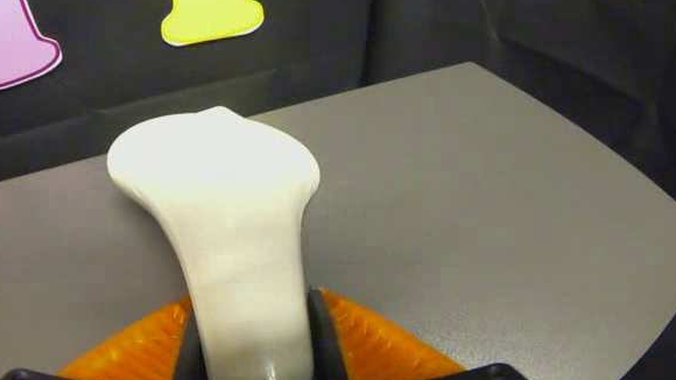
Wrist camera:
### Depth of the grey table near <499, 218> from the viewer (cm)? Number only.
21.2

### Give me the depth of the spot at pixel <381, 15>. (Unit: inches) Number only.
28.0

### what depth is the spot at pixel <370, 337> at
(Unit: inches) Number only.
4.5

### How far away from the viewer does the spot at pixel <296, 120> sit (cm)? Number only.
26.4

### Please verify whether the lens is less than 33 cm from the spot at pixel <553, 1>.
No.

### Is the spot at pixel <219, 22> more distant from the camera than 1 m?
No.

